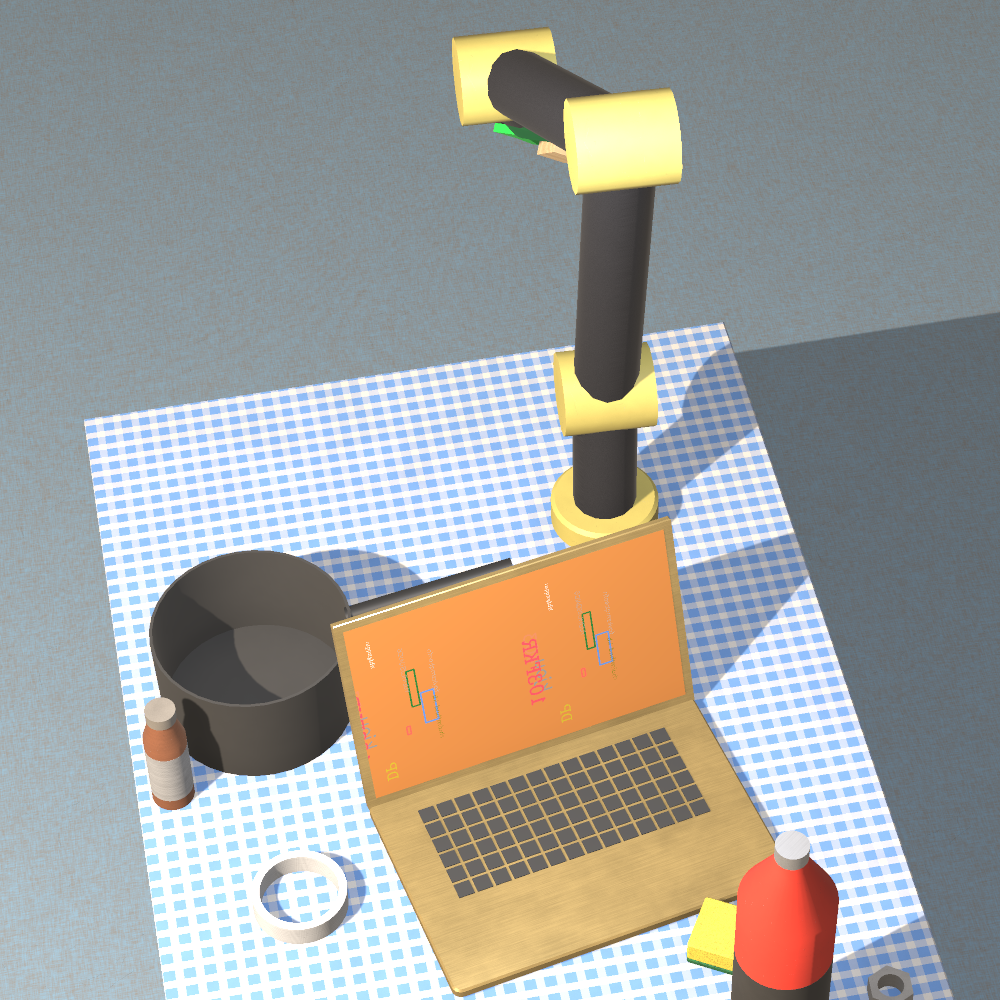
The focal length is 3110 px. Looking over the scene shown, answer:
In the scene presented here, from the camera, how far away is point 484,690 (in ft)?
9.941

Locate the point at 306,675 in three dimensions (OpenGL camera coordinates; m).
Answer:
(-0.197, -0.178, -3.167)

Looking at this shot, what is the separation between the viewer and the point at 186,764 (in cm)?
302.7

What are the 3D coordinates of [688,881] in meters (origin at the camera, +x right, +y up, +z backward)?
(0.180, -0.365, -2.979)

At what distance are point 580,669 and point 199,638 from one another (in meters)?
0.409

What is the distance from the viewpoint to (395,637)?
2.966 metres

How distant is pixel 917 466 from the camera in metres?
4.236

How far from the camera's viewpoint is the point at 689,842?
118.49 inches

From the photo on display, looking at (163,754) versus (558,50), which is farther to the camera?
(558,50)

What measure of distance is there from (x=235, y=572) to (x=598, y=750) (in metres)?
0.410

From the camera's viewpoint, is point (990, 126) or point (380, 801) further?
point (990, 126)

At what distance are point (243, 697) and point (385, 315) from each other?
1.385m

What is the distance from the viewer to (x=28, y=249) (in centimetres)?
455.9

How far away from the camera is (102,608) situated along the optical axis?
13.448 ft

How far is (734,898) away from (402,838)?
0.326m

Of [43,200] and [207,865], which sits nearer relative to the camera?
[207,865]

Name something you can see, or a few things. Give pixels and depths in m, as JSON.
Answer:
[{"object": "pot", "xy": [260, 657], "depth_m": 3.184}]

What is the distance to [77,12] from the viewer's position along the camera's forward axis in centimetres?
491.8
